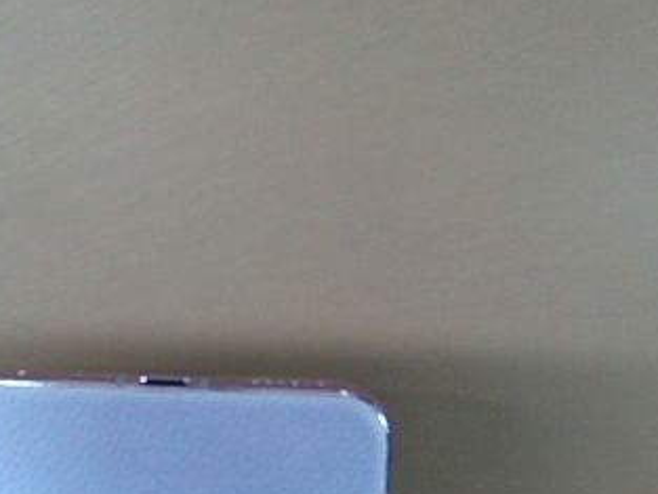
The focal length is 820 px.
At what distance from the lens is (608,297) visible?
0.598 feet

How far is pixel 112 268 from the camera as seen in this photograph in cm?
15.9

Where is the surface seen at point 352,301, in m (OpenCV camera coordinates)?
(0.004, 0.011, 0.170)

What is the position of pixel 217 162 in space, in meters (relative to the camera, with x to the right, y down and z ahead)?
(-0.023, -0.017, 0.163)

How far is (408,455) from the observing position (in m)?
0.172

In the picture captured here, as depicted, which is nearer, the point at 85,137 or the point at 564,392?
the point at 85,137

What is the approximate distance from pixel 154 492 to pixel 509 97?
0.355ft

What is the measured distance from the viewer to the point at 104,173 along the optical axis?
15.8 centimetres

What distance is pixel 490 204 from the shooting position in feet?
0.578

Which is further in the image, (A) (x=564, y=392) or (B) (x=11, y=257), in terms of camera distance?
(A) (x=564, y=392)

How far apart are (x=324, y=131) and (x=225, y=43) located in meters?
0.027

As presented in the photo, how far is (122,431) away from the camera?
12.6 cm

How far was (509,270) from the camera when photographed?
0.177 m

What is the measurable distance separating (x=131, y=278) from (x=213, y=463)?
0.047m

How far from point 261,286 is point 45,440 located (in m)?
0.056

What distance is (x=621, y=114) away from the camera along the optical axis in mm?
183

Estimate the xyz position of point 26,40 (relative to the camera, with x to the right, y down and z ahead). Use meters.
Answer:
(-0.059, -0.041, 0.155)

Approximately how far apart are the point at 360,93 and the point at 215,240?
4.2cm

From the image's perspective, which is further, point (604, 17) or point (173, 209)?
point (604, 17)

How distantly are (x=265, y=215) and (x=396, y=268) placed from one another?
0.096 ft

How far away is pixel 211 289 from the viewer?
16.3cm
